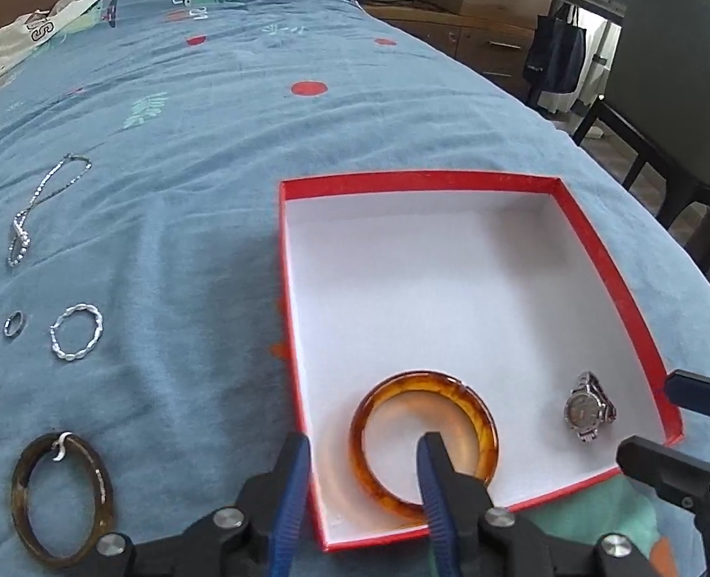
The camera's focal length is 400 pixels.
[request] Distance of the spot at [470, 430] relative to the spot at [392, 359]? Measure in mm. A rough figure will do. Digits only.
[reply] 57
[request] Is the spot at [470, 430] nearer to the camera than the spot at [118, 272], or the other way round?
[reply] spot at [470, 430]
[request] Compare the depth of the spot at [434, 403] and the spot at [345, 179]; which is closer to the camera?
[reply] spot at [434, 403]
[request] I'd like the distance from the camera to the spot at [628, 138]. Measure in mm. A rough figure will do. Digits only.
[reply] 784
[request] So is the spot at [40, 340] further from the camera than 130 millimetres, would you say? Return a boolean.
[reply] True
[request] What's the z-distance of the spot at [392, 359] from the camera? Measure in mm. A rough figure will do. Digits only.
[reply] 212
